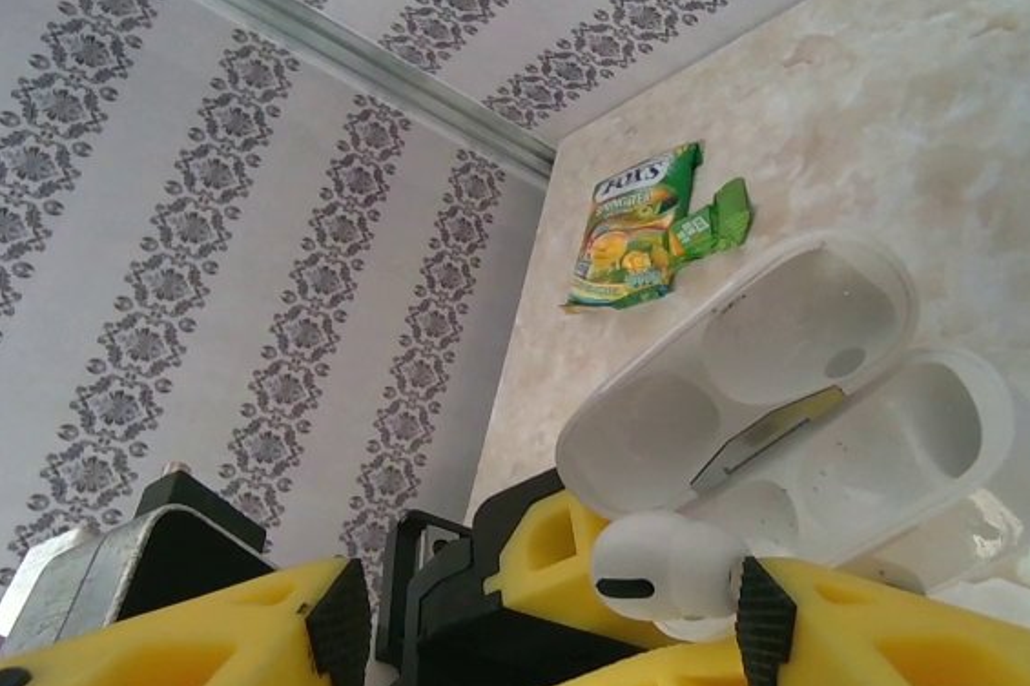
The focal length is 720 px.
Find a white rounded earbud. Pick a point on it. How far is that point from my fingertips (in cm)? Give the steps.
Where the fingertips would meet: at (555, 592), depth ≈ 9.3 cm
White rounded earbud: at (664, 570), depth ≈ 9.7 cm
Forward = object depth - fingertip depth = 9.7 - 9.3 = 0.4 cm
Right of the fingertips ≈ 1.5 cm
Down from the fingertips ≈ -0.2 cm
Straight-line distance = √(forward² + right² + down²) = √(0.4² + 1.5² + (-0.2)²) = 1.6 cm
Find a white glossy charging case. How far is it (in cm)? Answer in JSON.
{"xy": [916, 424], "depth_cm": 9.0}
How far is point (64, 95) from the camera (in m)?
0.638
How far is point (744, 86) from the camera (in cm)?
61.3
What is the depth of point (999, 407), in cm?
8.1
